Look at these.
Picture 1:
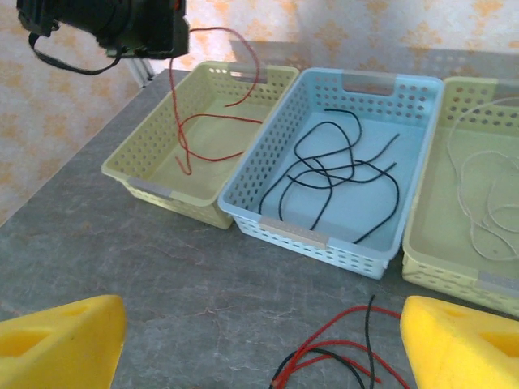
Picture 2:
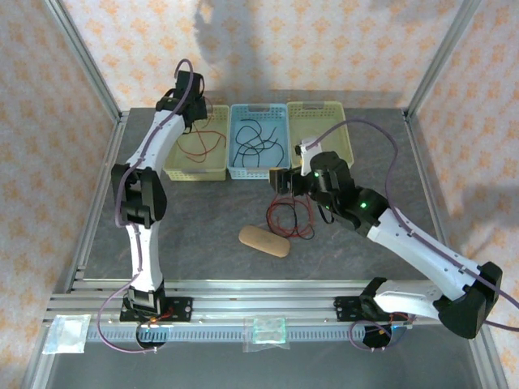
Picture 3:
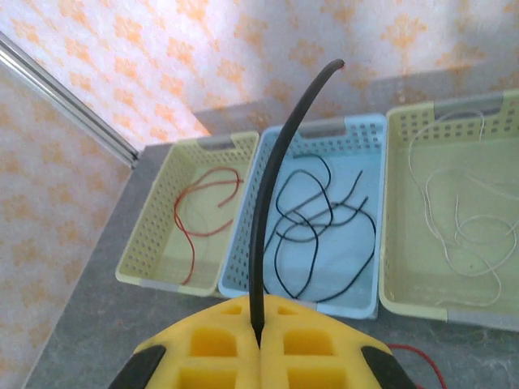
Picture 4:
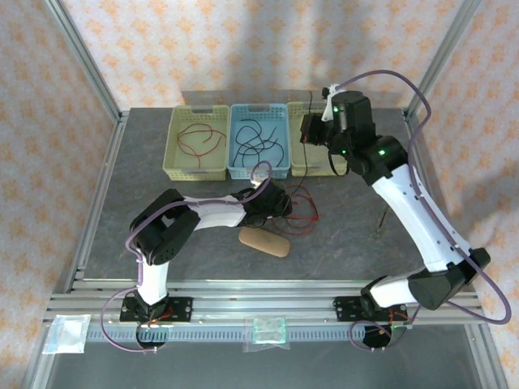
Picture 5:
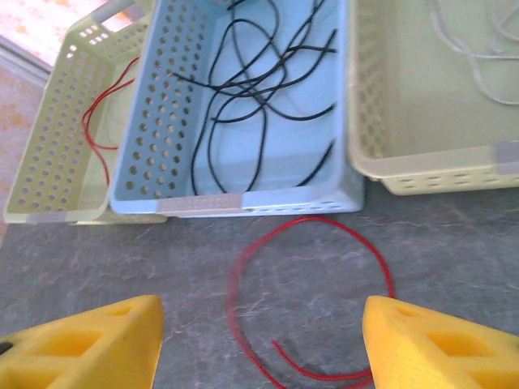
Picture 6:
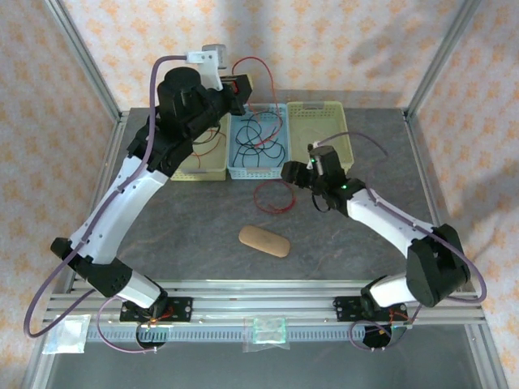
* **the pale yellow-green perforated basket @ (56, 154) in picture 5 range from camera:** 43 centimeters.
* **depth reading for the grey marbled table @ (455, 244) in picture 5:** 21 centimeters.
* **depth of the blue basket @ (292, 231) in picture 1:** 34 centimeters.
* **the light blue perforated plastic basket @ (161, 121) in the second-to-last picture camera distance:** 33 centimeters.
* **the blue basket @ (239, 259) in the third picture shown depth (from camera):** 48 centimeters.
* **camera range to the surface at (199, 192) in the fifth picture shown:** 34 centimeters.
